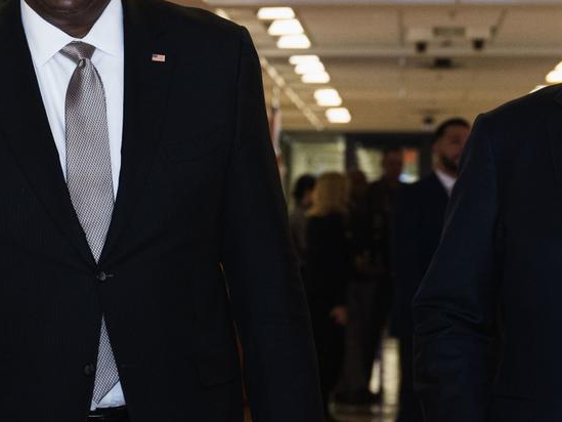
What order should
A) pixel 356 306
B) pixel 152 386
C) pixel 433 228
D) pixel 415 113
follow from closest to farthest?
pixel 152 386, pixel 433 228, pixel 356 306, pixel 415 113

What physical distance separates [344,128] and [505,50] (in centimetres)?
1535

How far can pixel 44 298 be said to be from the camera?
2.24m

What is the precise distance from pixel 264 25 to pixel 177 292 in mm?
10600

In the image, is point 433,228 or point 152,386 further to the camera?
point 433,228

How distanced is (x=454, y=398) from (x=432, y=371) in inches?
2.7

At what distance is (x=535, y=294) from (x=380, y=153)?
29897 mm

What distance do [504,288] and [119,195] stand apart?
678mm

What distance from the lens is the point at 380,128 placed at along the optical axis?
98.6 feet

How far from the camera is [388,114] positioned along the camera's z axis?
24613 millimetres

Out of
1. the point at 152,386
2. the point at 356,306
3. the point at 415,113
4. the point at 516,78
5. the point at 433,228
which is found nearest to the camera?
the point at 152,386

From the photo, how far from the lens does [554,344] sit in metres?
2.36

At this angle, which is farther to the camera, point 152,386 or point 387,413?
point 387,413

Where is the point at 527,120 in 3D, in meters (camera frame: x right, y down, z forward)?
(0.43, -0.16, 2.52)

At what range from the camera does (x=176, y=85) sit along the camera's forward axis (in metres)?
2.40

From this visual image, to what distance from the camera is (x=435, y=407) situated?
2.39 meters

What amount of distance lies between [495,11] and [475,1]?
1.01m

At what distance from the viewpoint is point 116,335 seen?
88.6 inches

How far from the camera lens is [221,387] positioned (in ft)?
7.77

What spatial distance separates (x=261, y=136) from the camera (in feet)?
8.02

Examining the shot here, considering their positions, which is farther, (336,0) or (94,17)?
(336,0)

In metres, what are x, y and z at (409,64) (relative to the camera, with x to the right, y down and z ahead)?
(1.43, -1.63, 16.18)

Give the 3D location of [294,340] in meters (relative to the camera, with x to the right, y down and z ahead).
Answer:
(0.02, 0.21, 2.40)
